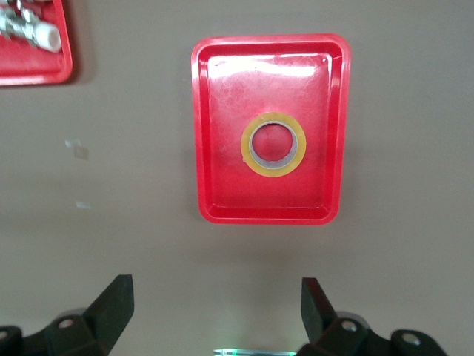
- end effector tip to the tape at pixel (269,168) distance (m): 0.380
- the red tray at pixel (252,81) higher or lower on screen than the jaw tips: higher
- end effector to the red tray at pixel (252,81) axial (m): 0.368
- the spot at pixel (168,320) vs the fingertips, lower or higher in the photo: lower
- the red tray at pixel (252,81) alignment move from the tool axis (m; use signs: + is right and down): [0.039, -0.192]
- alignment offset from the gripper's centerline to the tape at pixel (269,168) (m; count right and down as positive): [0.070, -0.036]
